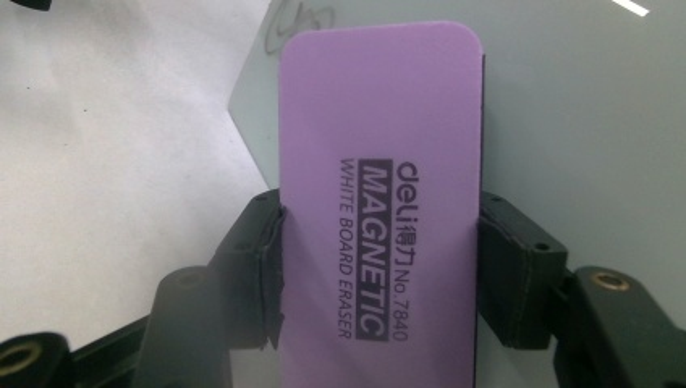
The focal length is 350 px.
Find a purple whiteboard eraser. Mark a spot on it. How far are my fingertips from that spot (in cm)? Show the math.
Where the fingertips would meet: at (370, 214), depth ≈ 11.2 cm
Purple whiteboard eraser: at (379, 94), depth ≈ 7.8 cm
Forward = object depth − fingertip depth = 7.8 − 11.2 = -3.4 cm
Right of the fingertips ≈ -0.1 cm
Down from the fingertips ≈ -2.9 cm
Straight-line distance = √(forward² + right² + down²) = √((-3.4)² + (-0.1)² + (-2.9)²) = 4.5 cm
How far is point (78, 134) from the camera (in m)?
0.175
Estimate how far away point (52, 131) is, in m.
0.173
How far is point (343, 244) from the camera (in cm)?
7.9
